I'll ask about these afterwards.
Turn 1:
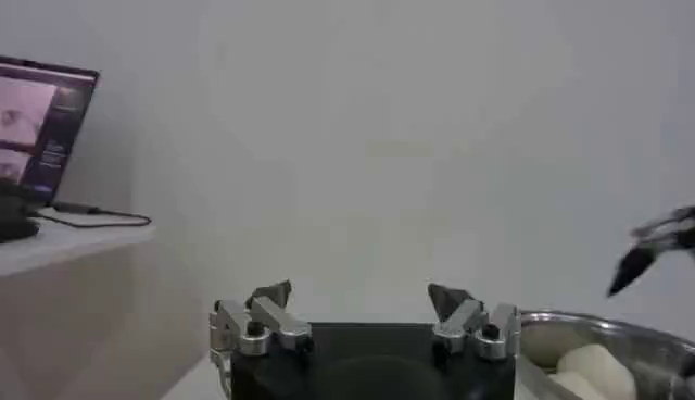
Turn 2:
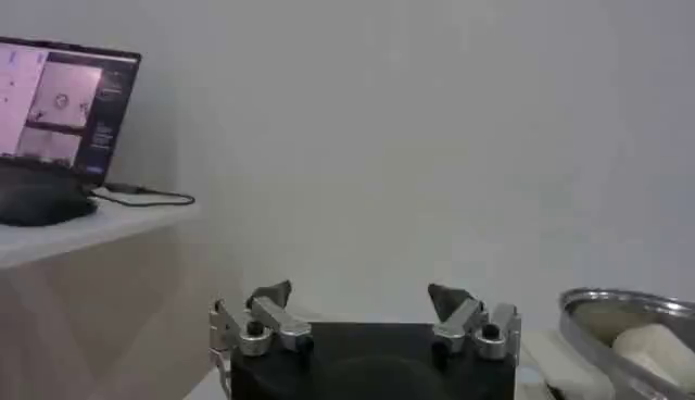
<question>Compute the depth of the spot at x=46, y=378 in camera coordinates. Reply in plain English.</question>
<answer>90.9 centimetres from the camera.</answer>
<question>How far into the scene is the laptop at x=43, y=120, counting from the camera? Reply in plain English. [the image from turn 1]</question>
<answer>Close to 64.4 centimetres.</answer>
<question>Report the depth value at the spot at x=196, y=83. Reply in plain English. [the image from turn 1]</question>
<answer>71.0 centimetres, roughly.</answer>
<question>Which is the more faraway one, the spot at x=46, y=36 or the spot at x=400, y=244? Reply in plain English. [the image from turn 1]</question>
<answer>The farther one is the spot at x=46, y=36.</answer>
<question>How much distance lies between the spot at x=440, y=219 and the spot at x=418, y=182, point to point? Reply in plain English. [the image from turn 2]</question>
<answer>Roughly 7.7 centimetres in a straight line.</answer>
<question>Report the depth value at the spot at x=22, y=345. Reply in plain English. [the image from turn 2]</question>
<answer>Roughly 91.1 centimetres.</answer>
